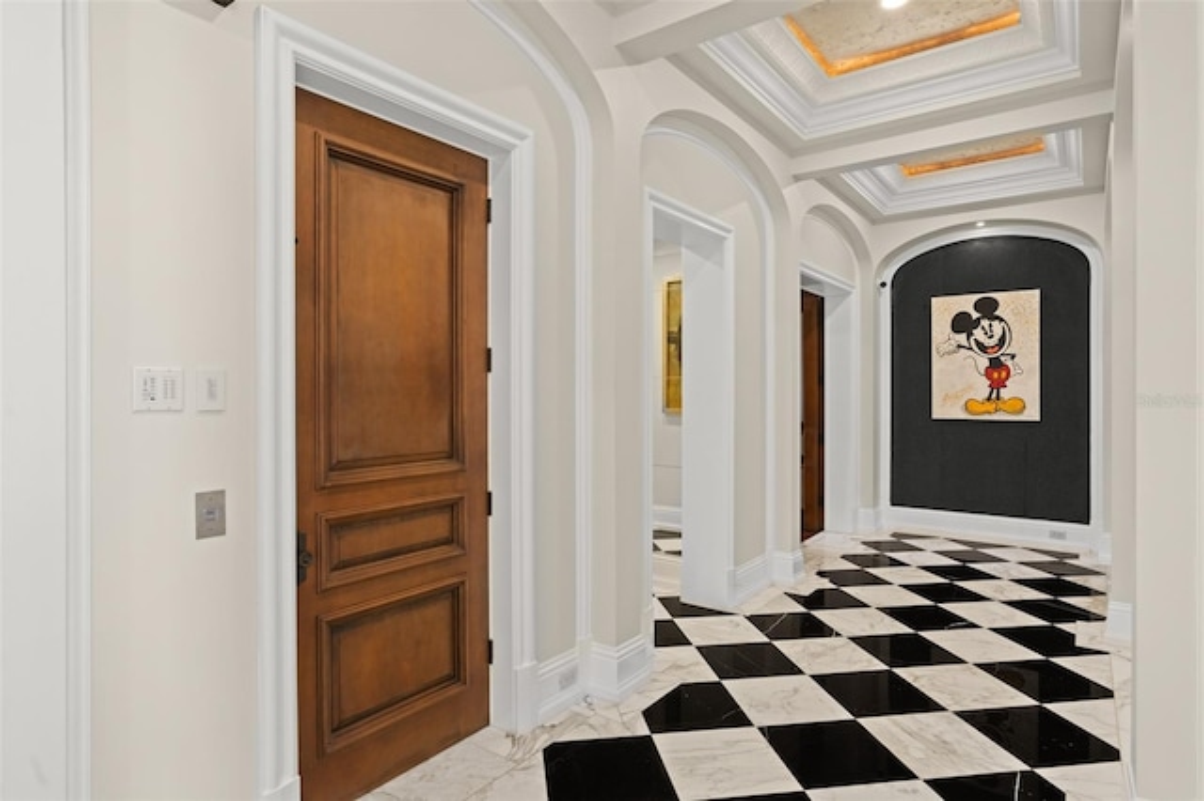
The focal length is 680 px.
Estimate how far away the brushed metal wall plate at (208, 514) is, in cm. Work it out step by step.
Edge pixels: (210, 490), (210, 538)
Real span ≈ 12.6 cm
Apparent span = 538 - 490 = 48 px
Depth = focal length × real span / apparent span = 680 × 12.6 / 48 = 178.5 cm
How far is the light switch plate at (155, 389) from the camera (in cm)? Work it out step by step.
Edge pixels: (133, 389), (183, 389)
Real span ≈ 12.6 cm
Apparent span = 183 - 133 = 50 px
Depth = focal length × real span / apparent span = 680 × 12.6 / 50 = 171.4 cm
